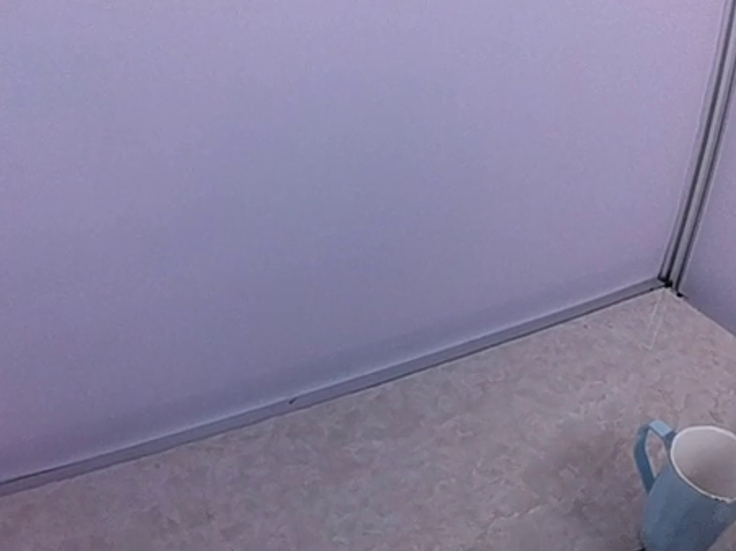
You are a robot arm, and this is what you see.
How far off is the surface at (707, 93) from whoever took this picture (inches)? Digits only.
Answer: 28.2
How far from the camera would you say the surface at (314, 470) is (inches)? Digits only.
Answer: 20.5
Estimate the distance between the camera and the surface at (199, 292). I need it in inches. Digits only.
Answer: 20.5
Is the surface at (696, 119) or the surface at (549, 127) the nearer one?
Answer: surface at (549, 127)
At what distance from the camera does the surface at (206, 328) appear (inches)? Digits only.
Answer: 21.3
